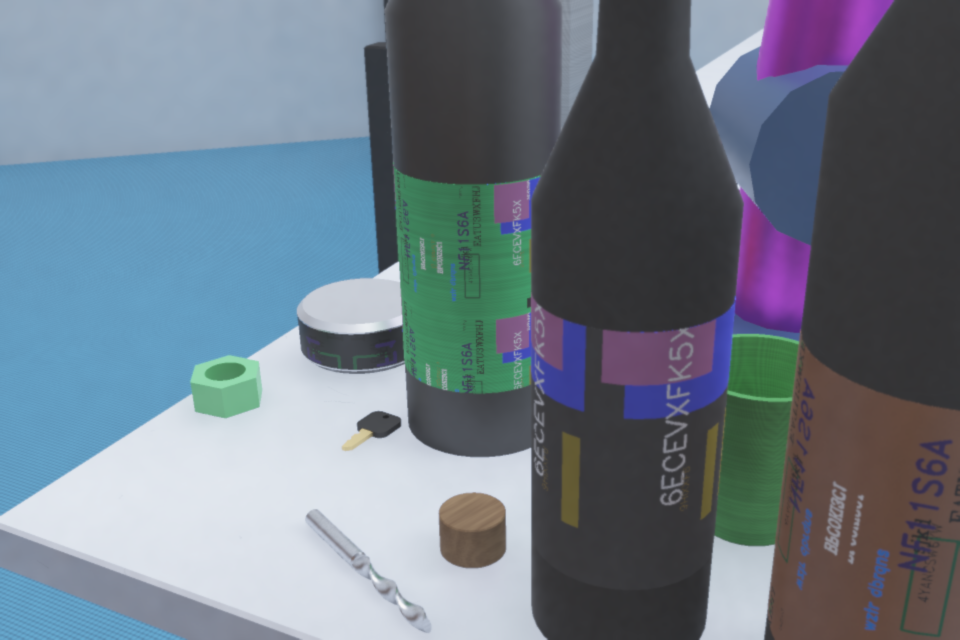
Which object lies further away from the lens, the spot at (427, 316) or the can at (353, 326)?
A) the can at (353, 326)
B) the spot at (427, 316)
A)

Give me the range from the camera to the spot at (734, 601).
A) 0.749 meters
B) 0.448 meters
B)

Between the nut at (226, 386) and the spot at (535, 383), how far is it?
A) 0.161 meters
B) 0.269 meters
B)

